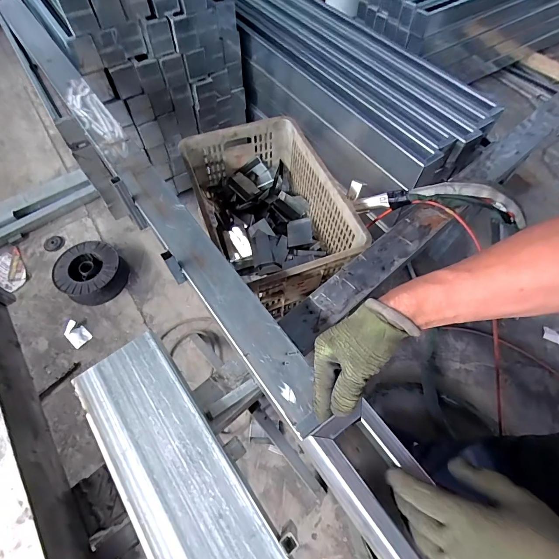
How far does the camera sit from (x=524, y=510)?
0.878 ft

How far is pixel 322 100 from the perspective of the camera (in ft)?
3.40

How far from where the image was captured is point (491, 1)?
158.5cm

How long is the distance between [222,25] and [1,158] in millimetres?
1431

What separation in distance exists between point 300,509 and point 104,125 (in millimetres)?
1231

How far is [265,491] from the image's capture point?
102.6 centimetres

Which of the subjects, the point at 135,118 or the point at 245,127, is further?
the point at 135,118

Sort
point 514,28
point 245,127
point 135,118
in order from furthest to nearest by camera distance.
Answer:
point 514,28, point 135,118, point 245,127

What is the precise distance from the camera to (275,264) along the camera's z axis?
930 millimetres

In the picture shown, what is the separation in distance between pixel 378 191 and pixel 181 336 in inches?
35.54

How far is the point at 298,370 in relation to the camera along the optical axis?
0.50 meters

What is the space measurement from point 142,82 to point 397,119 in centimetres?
85.7

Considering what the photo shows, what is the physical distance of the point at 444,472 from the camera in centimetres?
86.3

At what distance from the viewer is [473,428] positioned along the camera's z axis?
1099 millimetres

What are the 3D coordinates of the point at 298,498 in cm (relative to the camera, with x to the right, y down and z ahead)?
(6.3, 71.1, 103.3)

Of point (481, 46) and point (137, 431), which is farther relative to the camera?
point (481, 46)

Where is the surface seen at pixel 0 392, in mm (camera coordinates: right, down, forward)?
(-422, 171, 481)

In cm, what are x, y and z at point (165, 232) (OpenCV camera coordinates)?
(-22.3, -9.2, 62.3)

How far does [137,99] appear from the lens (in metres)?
1.13

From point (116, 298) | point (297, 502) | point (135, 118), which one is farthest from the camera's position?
point (116, 298)

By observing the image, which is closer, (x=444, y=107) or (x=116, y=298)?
(x=444, y=107)

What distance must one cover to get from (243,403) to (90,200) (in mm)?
1403

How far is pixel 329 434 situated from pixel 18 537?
1.318ft
